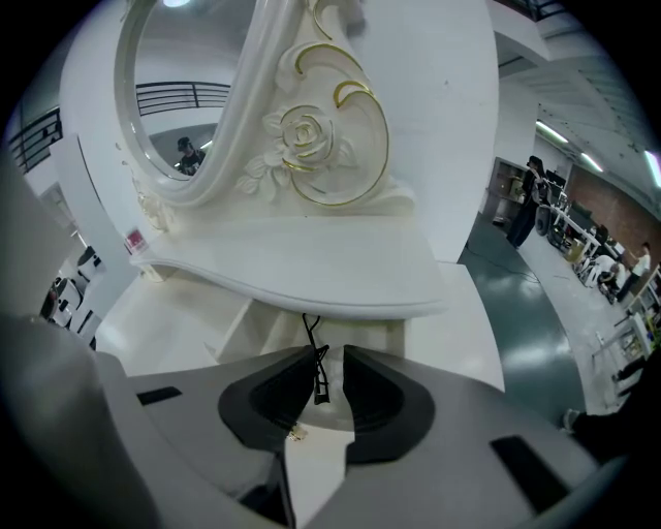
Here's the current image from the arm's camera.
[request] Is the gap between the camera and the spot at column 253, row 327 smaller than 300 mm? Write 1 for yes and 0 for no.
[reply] 1
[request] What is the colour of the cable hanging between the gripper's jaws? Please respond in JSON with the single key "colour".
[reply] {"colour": "black"}
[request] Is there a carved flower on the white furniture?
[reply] Yes, there is.
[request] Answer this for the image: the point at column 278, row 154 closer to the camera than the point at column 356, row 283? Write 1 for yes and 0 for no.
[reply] 0
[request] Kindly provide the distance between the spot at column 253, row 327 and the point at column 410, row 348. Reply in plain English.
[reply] They're about 136 mm apart.
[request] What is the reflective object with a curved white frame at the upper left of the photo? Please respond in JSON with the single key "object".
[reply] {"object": "mirror"}
